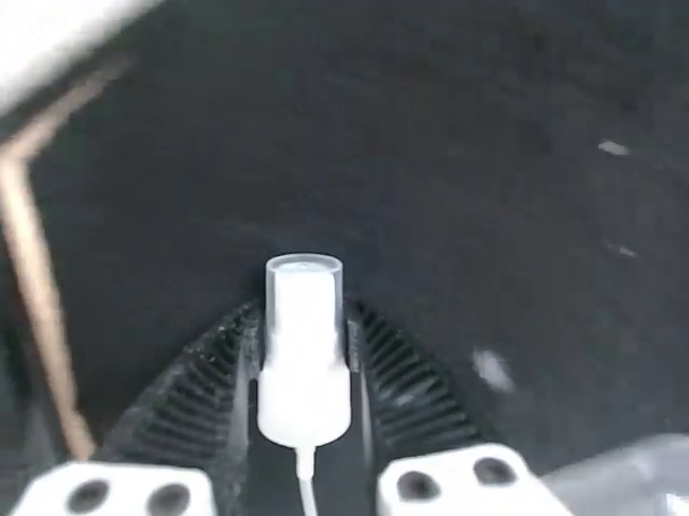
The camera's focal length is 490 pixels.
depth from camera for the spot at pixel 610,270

I'd estimate 129 mm.

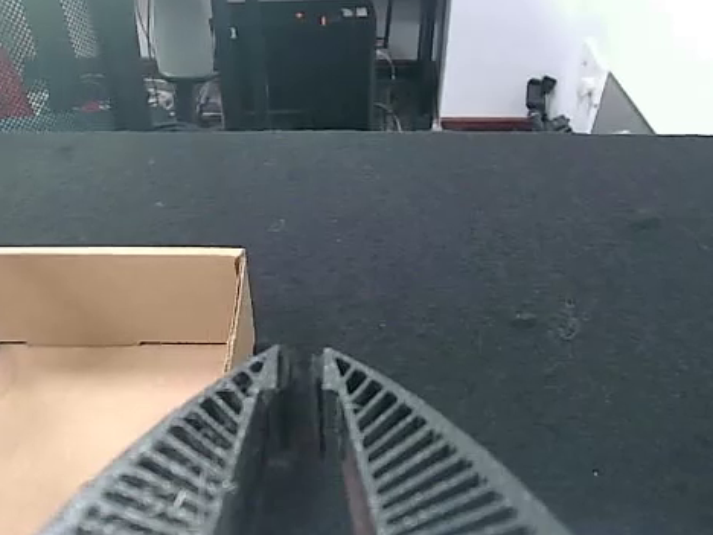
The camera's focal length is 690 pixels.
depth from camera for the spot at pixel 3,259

I'd estimate 266 mm.

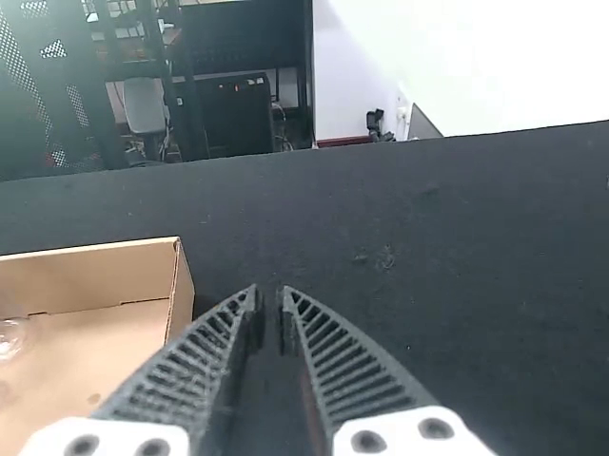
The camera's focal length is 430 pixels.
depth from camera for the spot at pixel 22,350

I'd estimate 270 mm.

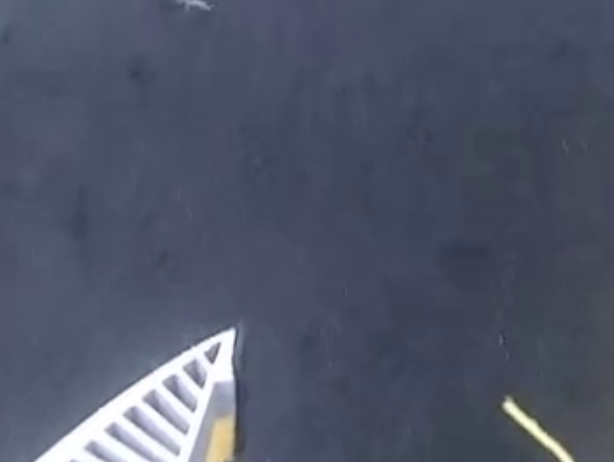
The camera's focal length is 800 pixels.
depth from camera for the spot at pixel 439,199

I'd estimate 263 mm.

